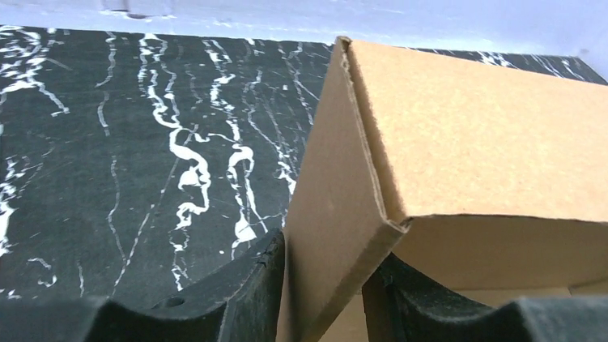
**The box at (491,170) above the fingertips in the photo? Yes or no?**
Yes.

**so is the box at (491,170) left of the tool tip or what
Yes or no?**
No.

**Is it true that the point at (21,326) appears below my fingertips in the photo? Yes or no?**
Yes.

